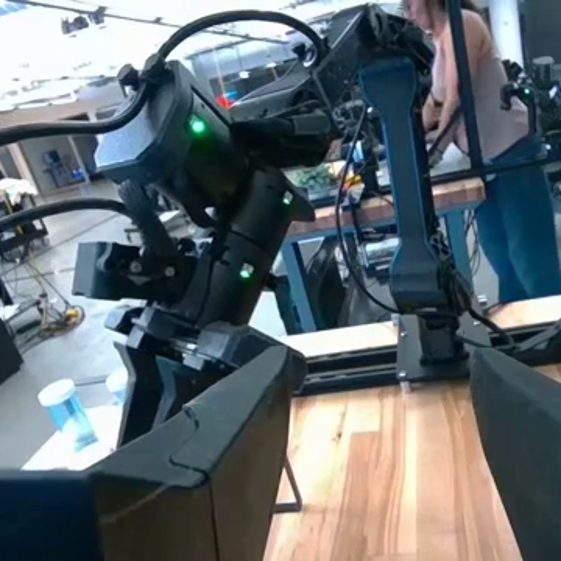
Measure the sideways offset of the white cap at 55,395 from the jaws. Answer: 24.5 centimetres to the left
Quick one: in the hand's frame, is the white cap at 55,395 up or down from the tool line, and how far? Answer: 16.7 centimetres down
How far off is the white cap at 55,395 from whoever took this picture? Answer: Roughly 40.6 centimetres
